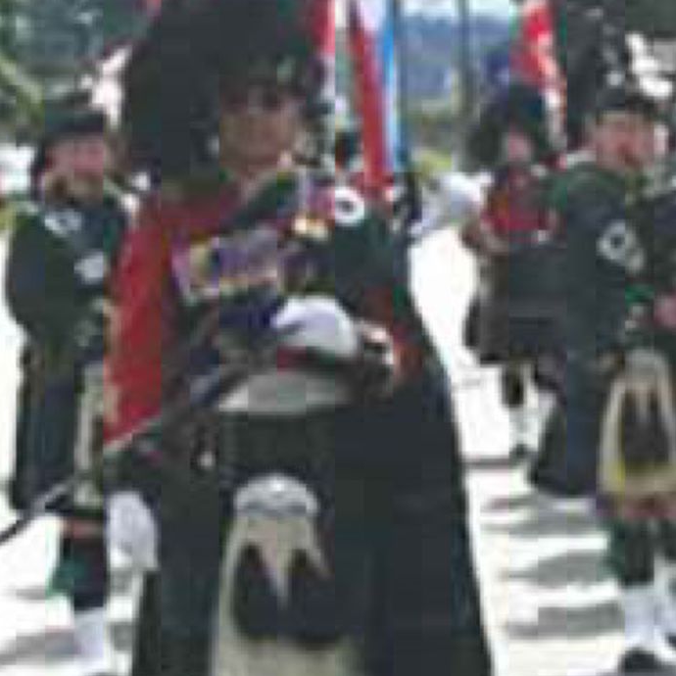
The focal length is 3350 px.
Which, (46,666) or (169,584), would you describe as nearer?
(169,584)

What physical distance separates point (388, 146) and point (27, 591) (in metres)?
4.85

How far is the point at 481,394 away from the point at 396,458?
14.4m

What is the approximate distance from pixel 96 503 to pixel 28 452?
0.78 m

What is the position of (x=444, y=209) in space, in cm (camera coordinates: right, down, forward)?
(22, -27, 691)

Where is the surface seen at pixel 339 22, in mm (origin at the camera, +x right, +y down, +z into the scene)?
(3, -650, 6901)

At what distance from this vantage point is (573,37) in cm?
1707

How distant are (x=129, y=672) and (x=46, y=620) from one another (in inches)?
56.6

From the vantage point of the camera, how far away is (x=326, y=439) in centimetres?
636

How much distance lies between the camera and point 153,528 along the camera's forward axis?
7.35 metres

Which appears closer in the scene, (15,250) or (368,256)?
(368,256)

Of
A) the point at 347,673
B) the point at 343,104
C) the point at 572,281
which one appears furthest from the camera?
the point at 572,281

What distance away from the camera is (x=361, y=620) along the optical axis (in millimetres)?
6353

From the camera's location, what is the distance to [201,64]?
639 centimetres

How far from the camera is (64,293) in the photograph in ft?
33.7

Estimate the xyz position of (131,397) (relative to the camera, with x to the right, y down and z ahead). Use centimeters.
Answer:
(-40, 12, 650)

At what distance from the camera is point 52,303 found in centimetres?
1029

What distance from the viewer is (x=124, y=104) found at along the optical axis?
654cm

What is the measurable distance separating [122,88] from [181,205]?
0.31m

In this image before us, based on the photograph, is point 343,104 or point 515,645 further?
point 515,645

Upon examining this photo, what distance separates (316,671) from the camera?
630 centimetres

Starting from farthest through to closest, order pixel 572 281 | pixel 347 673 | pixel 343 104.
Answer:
pixel 572 281, pixel 343 104, pixel 347 673

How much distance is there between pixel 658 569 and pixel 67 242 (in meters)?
2.06
